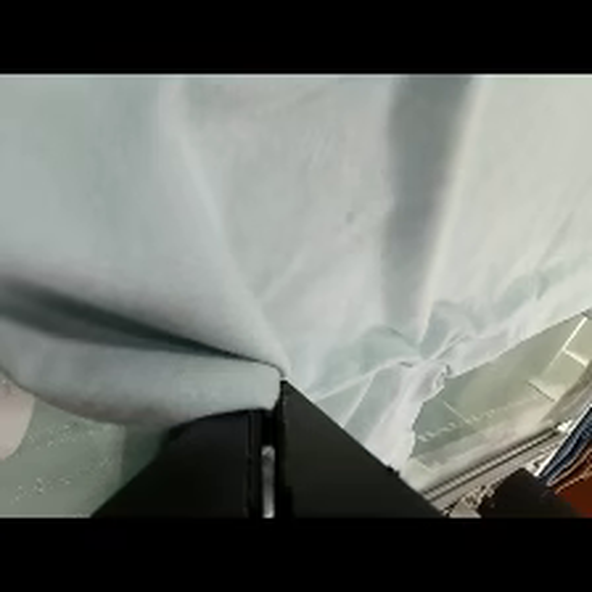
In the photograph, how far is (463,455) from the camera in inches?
18.45

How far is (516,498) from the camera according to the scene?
553mm

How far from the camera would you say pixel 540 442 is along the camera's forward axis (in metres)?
0.639

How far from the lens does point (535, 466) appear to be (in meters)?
0.690

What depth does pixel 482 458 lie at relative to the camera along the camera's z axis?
0.515 meters

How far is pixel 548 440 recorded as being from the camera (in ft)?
2.148

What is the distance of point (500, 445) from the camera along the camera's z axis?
53.7 centimetres

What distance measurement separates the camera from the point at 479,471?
0.520m

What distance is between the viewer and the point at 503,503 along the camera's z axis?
54.7cm
